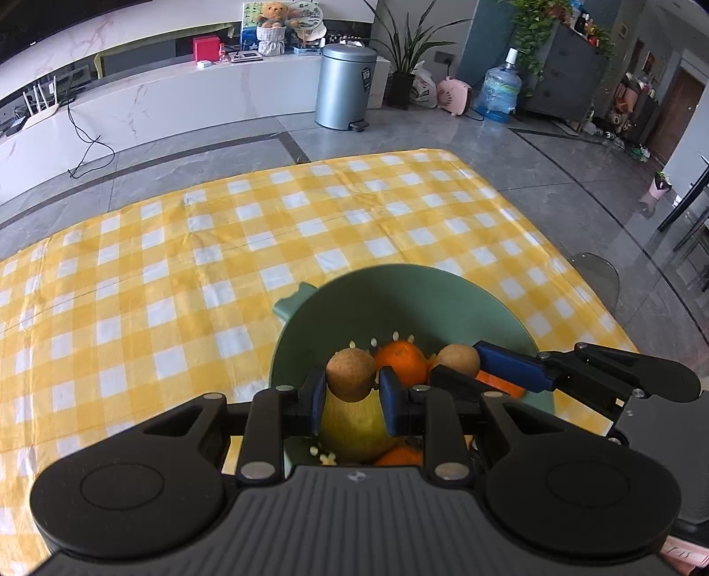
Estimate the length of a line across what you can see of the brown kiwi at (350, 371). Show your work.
True span ≈ 2.5 cm
Edge pixels: (344, 402), (356, 348)
Apparent span = sqrt((356 - 344)^2 + (402 - 348)^2) = 55 px
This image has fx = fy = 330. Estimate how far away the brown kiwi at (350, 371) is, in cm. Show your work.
Distance = focal length * true span / apparent span = 330 * 2.5 / 55 = 15.0 cm
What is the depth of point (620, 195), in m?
1.820
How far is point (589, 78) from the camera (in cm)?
197.0
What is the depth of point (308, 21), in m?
1.242
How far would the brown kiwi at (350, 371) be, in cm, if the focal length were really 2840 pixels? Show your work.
Distance = focal length * true span / apparent span = 2840 * 2.5 / 55 = 129.1 cm
